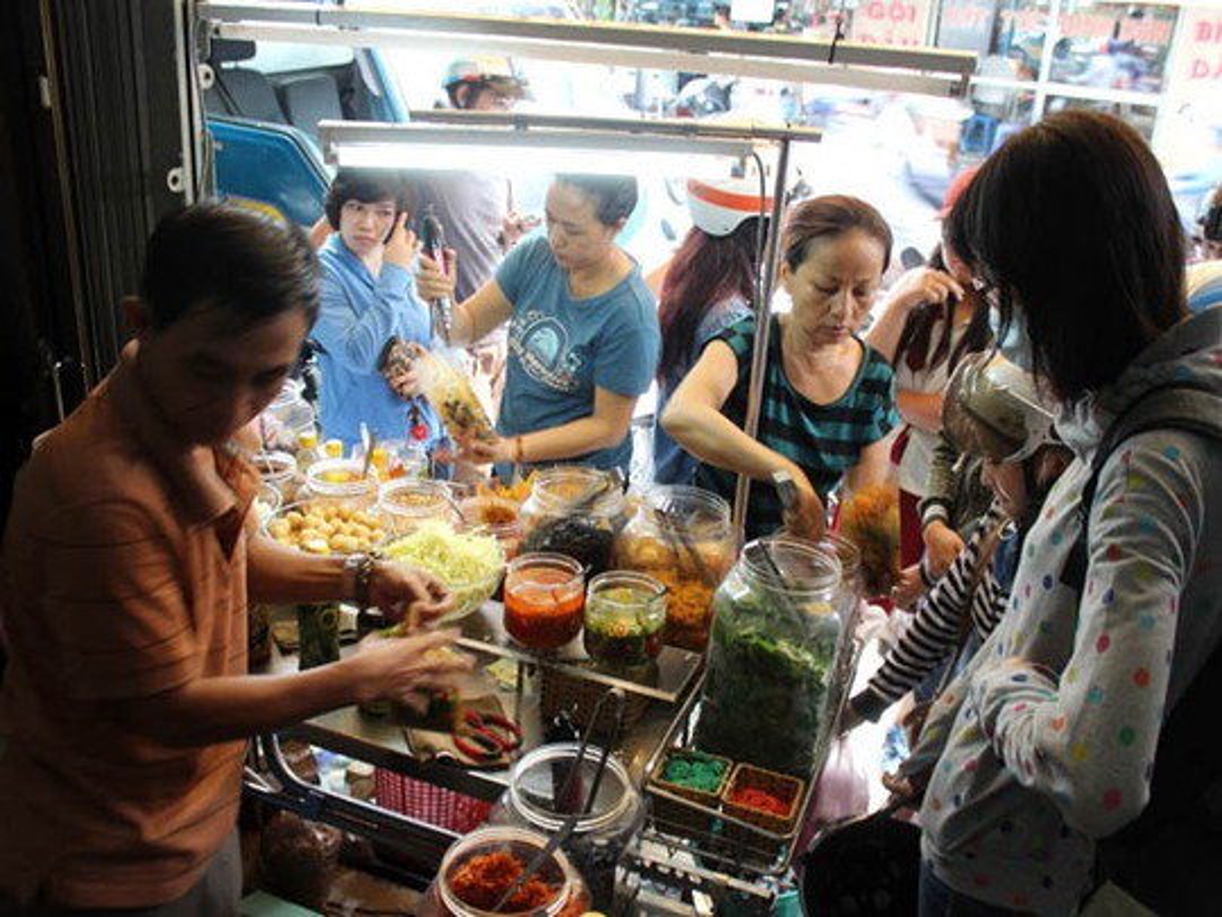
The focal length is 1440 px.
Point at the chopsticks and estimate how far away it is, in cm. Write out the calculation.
Pixel: (569, 791)
Edge pixels: (494, 913), (623, 691)
Size in the image = √((623 − 494)² + (913 − 691)²) = 257 px
Physical size ≈ 32.3 cm
Distance = focal length × physical size ÷ size in the image = 1440 × 32.3 ÷ 257 = 181.0 cm
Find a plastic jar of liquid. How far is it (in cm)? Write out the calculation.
Pixel: (573, 795)
Edge pixels: (526, 755), (621, 859)
Size in the image = √((621 − 526)² + (859 − 755)²) = 141 px
Physical size ≈ 18.5 cm
Distance = focal length × physical size ÷ size in the image = 1440 × 18.5 ÷ 141 = 188.9 cm
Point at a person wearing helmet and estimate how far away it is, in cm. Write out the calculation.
Pixel: (922, 376)
Edge pixels: (917, 594), (967, 168)
Size in the image = √((967 − 917)² + (594 − 168)²) = 429 px
Physical size ≈ 99.8 cm
Distance = focal length × physical size ÷ size in the image = 1440 × 99.8 ÷ 429 = 335.0 cm
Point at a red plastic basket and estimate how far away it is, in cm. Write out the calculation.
Pixel: (431, 802)
Edge pixels: (374, 784), (487, 818)
Size in the image = √((487 − 374)² + (818 − 784)²) = 118 px
Physical size ≈ 19.9 cm
Distance = focal length × physical size ÷ size in the image = 1440 × 19.9 ÷ 118 = 242.8 cm
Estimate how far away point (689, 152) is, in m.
2.186
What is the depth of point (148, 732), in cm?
178.3
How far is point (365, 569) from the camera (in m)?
2.075
